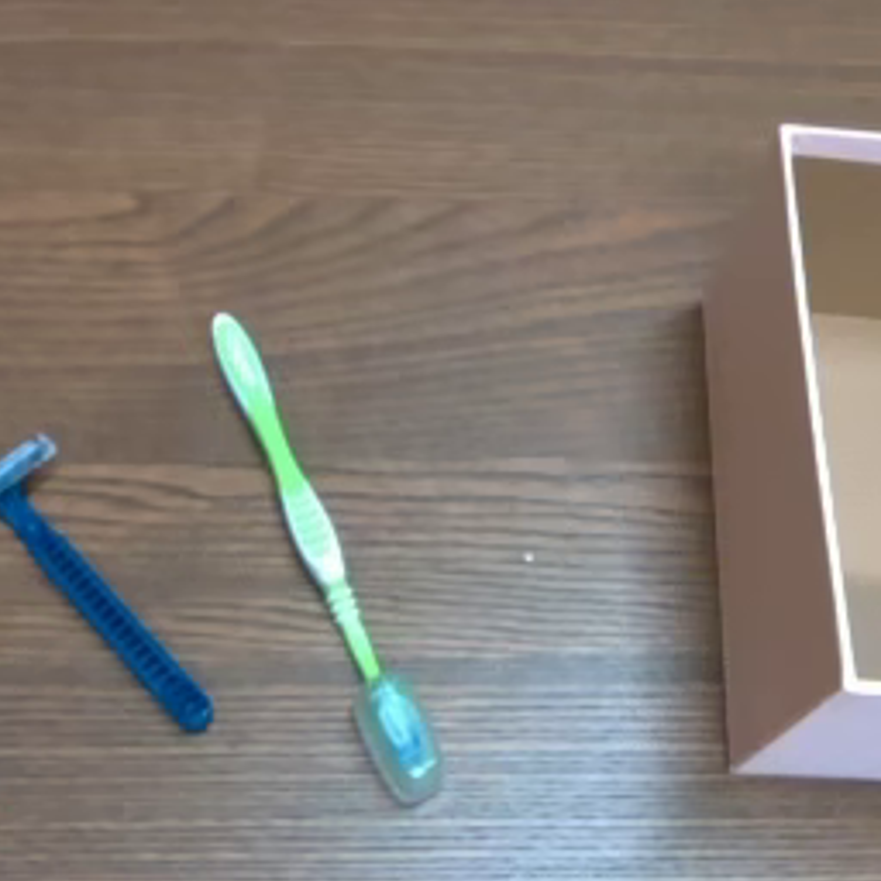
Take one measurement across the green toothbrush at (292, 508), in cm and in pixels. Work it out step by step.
True size ~ 18.0 cm
Edges: (213, 335), (425, 799)
Size in pixels = sqrt((425 - 213)**2 + (799 - 335)**2) = 510 px
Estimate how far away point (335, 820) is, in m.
0.34
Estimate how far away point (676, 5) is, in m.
0.54
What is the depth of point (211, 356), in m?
0.41
